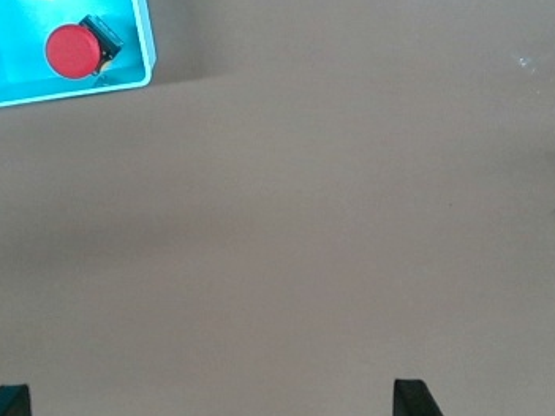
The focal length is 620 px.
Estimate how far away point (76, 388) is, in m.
0.594
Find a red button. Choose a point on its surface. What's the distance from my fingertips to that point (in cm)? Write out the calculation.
Where the fingertips would meet: pixel (216, 396), depth ≈ 16.4 cm
Red button: pixel (71, 48), depth ≈ 43.1 cm
Forward = object depth - fingertip depth = 43.1 - 16.4 = 26.7 cm
Right of the fingertips ≈ -11.8 cm
Down from the fingertips ≈ -14.4 cm
Straight-line distance = √(forward² + right² + down²) = √(26.7² + (-11.8)² + (-14.4)²) = 32.5 cm
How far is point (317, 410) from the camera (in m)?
0.598
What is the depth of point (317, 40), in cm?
50.4
